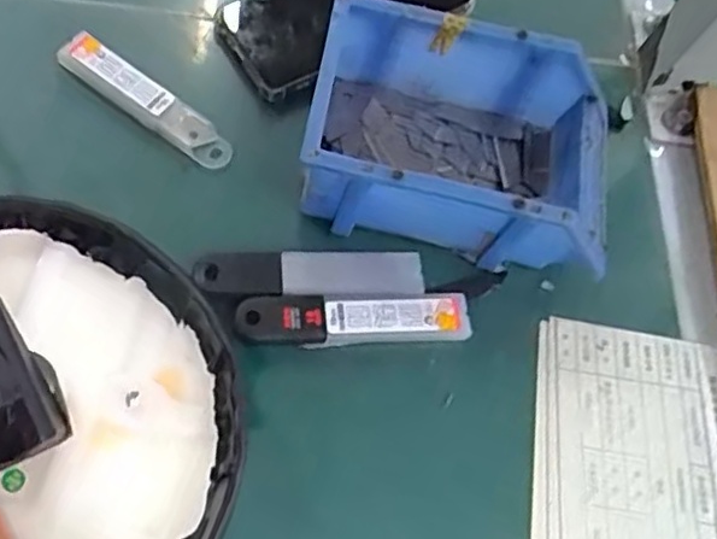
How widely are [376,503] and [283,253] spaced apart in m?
0.139

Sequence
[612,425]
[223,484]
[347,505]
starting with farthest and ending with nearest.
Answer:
1. [612,425]
2. [347,505]
3. [223,484]

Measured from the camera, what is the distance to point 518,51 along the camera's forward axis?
0.445 metres

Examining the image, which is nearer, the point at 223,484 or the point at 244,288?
the point at 223,484

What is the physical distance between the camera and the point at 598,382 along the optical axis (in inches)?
17.88

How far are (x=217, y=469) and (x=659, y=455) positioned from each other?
24.7cm

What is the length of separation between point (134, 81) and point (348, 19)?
0.136 meters

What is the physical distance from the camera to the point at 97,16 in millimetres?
490

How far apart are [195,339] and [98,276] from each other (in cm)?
6.0

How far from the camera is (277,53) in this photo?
0.489 m

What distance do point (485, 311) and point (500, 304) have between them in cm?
1.1

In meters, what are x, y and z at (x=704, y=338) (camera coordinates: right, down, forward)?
(0.196, 0.038, 0.480)

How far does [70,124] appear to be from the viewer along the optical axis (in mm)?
451

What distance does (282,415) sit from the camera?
40.7cm

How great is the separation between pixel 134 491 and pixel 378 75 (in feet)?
0.949

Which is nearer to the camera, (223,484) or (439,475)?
(223,484)

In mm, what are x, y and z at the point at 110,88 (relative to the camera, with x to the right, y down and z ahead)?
(-153, -112, 454)

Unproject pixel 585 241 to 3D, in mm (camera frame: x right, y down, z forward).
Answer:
(116, -15, 422)

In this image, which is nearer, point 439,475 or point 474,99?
point 439,475

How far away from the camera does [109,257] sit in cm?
37.1

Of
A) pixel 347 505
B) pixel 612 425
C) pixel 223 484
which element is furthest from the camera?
pixel 612 425

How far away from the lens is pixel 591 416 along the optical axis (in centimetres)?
44.5

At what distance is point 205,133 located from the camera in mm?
456
